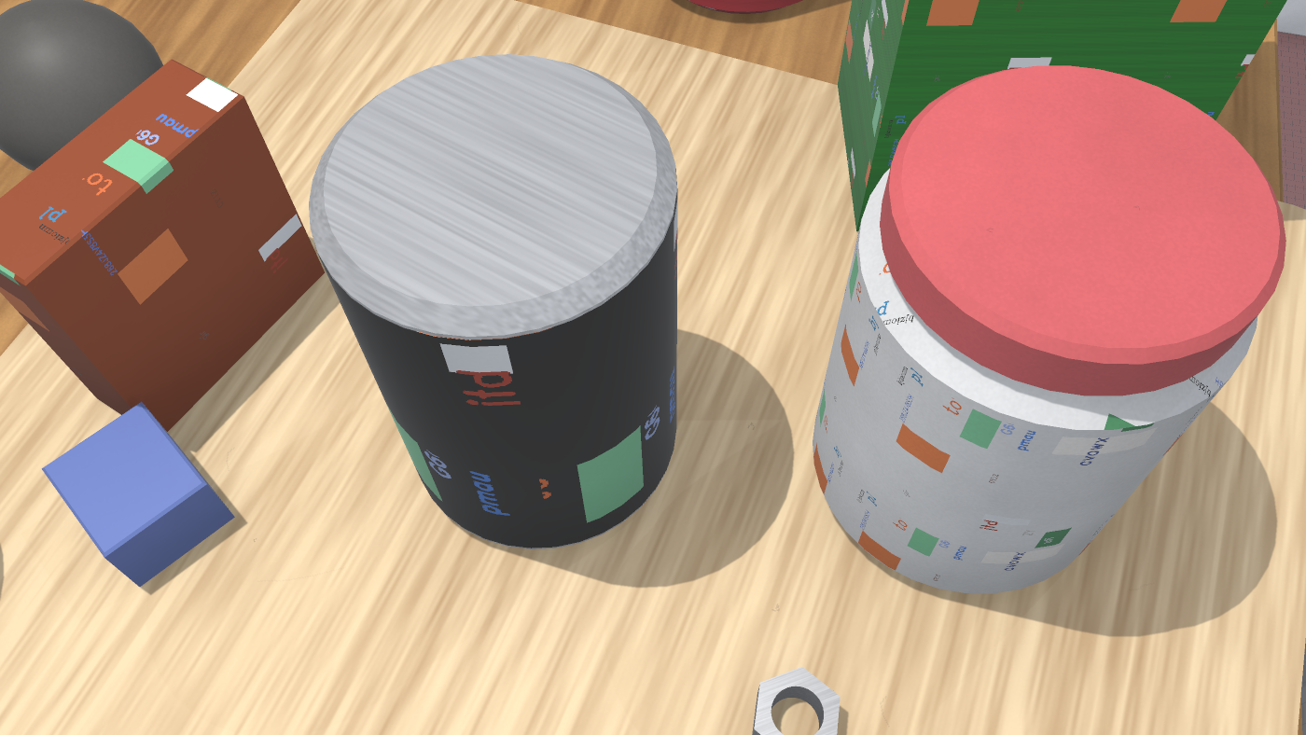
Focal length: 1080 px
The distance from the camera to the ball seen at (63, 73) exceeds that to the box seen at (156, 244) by 45 mm.
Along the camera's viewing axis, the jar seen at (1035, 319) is 189 mm out.
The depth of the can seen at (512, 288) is 198 mm.
